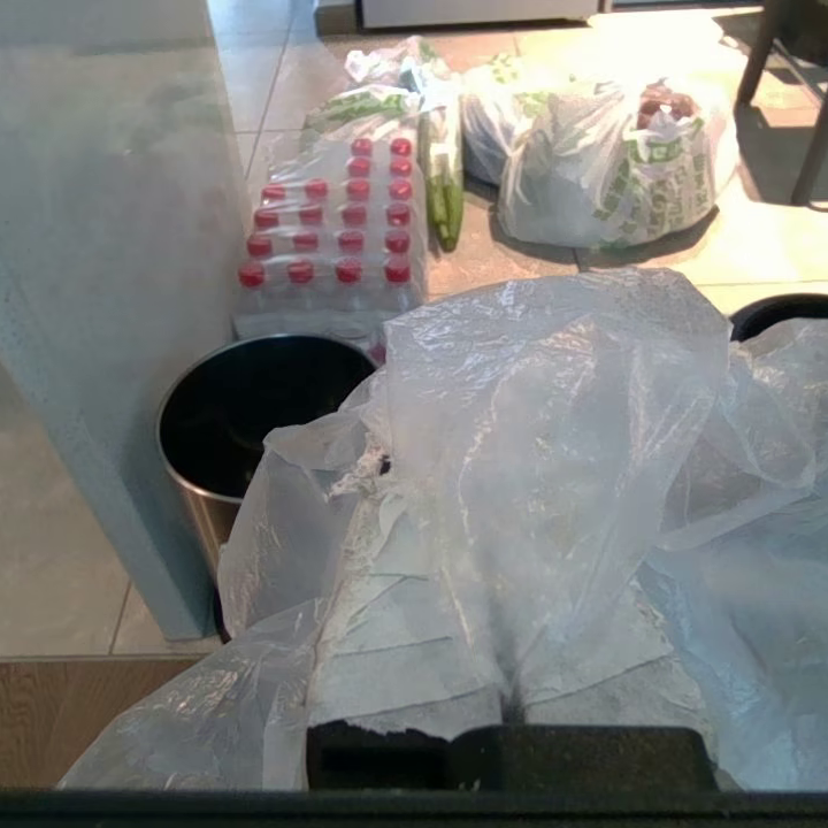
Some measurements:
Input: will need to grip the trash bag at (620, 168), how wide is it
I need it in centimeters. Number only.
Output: 25
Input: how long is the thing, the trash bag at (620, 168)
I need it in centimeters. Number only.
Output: 38
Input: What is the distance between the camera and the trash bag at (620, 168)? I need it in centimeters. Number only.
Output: 117
